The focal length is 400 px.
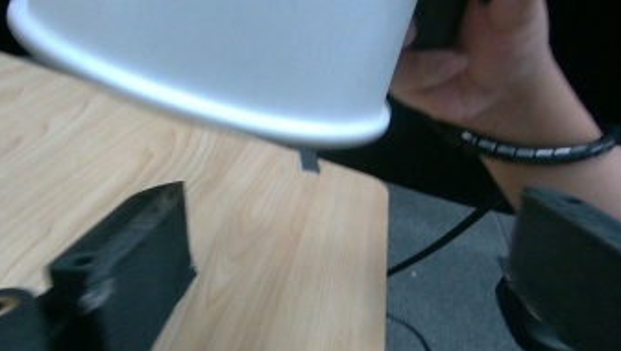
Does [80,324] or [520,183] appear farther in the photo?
[520,183]

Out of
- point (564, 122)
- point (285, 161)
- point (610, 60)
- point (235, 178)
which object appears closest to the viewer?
point (564, 122)

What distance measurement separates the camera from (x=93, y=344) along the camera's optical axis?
6.3 cm

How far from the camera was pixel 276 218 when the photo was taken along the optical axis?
0.368 m

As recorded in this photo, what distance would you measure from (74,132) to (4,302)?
389mm

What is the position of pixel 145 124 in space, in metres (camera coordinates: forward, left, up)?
(0.440, 0.181, 0.055)

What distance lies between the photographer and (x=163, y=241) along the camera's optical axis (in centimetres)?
8.2

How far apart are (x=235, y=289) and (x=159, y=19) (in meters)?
0.241

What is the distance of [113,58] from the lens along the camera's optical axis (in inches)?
3.24

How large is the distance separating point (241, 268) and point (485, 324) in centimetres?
116.8

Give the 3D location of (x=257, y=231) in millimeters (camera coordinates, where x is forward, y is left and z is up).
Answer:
(348, 46, -49)

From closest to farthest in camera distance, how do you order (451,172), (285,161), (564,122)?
(564,122), (285,161), (451,172)

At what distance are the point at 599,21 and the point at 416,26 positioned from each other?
115.6 centimetres

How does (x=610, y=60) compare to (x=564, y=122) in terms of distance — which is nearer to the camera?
(x=564, y=122)

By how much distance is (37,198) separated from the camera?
31.2 cm

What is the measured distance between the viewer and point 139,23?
3.16 inches

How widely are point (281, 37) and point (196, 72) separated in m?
0.019

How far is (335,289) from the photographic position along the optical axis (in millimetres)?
316

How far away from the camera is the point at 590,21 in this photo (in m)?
1.038

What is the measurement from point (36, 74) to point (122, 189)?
231 millimetres

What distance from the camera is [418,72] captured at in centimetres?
18.9

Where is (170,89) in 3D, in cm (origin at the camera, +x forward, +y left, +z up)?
(8.3, 2.9, 1.8)

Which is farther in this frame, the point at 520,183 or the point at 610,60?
the point at 610,60
